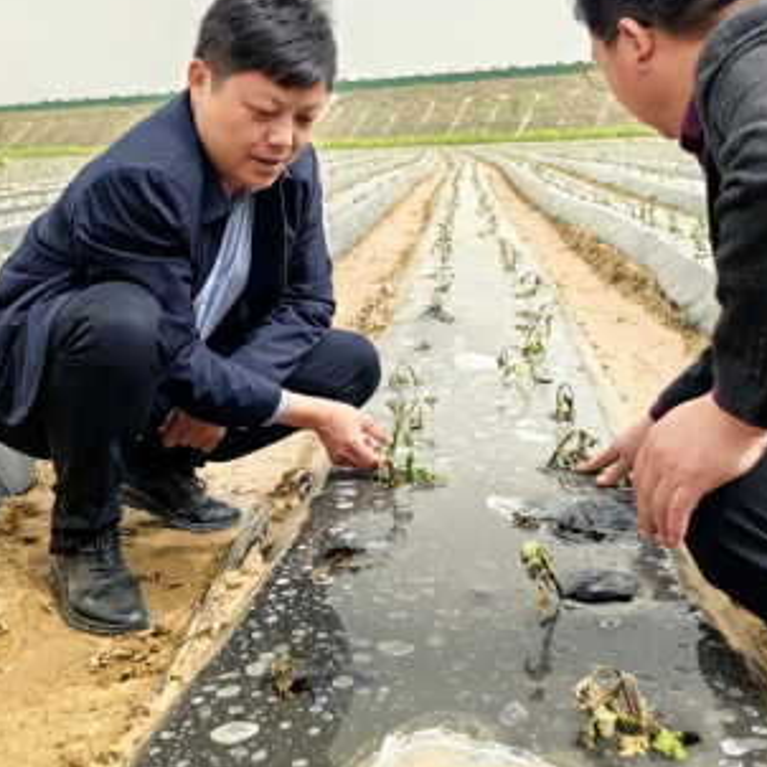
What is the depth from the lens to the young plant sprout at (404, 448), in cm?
257.6
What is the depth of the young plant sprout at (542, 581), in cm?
183.8
